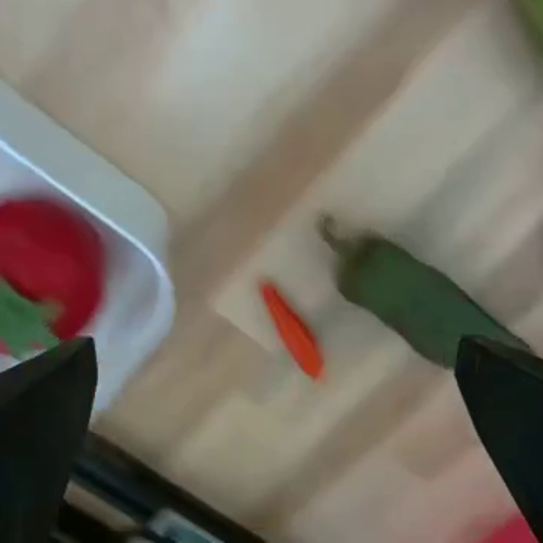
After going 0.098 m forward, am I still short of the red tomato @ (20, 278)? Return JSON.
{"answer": false}
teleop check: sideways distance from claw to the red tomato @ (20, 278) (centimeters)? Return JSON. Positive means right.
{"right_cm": -8.9}
